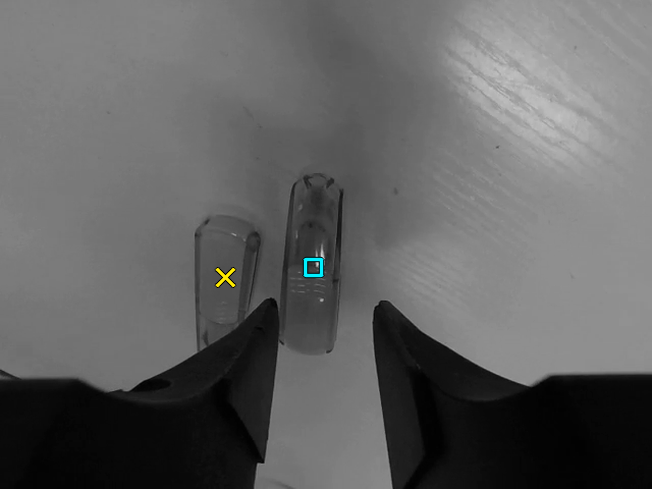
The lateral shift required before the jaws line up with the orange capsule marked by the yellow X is 44 mm to the left.
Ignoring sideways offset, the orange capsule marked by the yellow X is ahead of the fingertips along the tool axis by 25 mm.
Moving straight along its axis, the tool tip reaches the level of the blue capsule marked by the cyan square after 20 mm.
